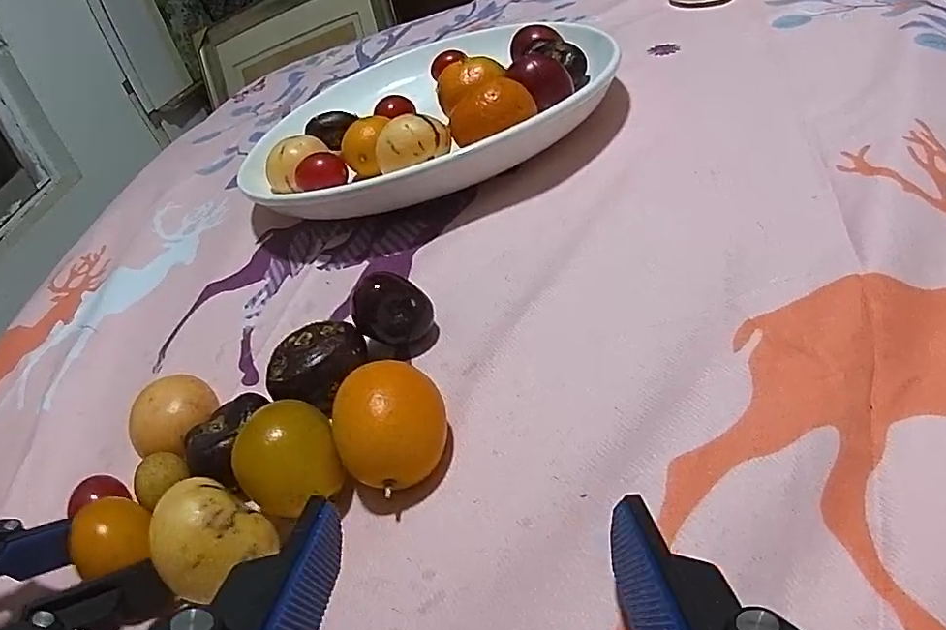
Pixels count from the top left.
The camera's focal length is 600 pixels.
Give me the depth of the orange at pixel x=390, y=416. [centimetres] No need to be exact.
17

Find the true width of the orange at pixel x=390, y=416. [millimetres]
34

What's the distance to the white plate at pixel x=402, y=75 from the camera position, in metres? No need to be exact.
0.44

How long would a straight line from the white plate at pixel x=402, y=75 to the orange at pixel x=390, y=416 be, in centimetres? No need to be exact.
37

